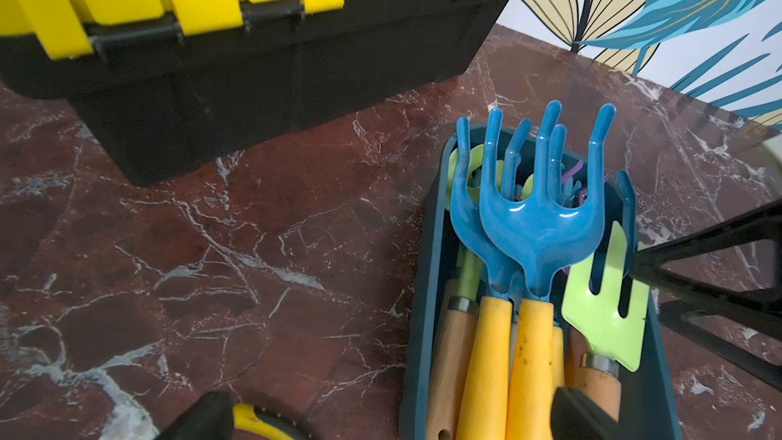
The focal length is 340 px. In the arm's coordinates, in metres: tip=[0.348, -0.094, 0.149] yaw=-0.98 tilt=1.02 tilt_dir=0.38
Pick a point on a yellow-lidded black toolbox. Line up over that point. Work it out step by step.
Yellow-lidded black toolbox: pixel (234, 16)
Where the gripper would land: (318, 411)
Error right in the image ≈ -0.070 m
Error up in the image ≈ 0.135 m
Image right, in the arm's axes = (cos(yaw), sin(yaw)) = (cos(-0.98), sin(-0.98)) = (0.557, -0.830)
Image up, in the arm's axes = (-sin(yaw), cos(yaw)) = (0.830, 0.557)
Move = error right * image right + error up * image up = -0.070 * (0.557, -0.830) + 0.135 * (0.830, 0.557) = (0.073, 0.133) m
Target = tip + move = (0.348, -0.094) + (0.073, 0.133) = (0.421, 0.039) m
Length of the move = sqrt(0.073^2 + 0.133^2) = 0.152 m
Lined up already (within 0.02 m)? 0.152 >= 0.02, so no
